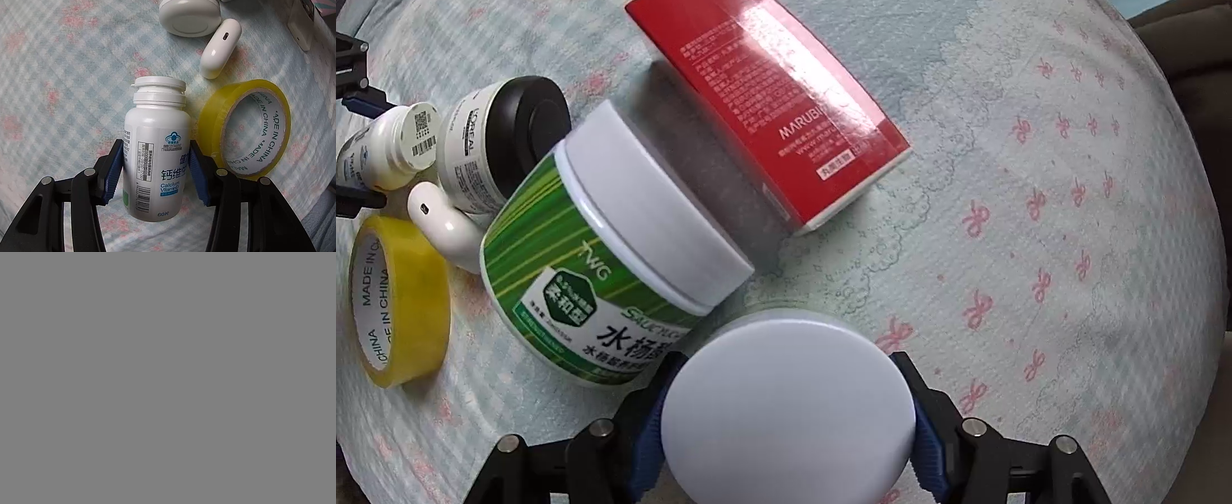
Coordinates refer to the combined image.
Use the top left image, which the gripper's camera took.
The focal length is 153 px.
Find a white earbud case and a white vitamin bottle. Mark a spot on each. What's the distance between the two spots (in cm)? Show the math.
White earbud case: at (220, 48), depth ≈ 10.5 cm
White vitamin bottle: at (156, 151), depth ≈ 8.9 cm
Offset in the image plane ≈ 8.7 cm
Depth offset = 10.5 - 8.9 = 1.6 cm
Total distance = √(offset in the image plane² + depth offset²) = √(8.7² + 1.6²) = 8.8 cm
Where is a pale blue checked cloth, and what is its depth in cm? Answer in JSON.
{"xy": [44, 64], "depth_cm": 13.1}
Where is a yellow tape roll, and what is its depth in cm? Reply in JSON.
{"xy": [245, 129], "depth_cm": 14.9}
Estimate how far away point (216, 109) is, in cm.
11.9
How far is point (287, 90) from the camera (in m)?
0.15
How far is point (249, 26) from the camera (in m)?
0.14
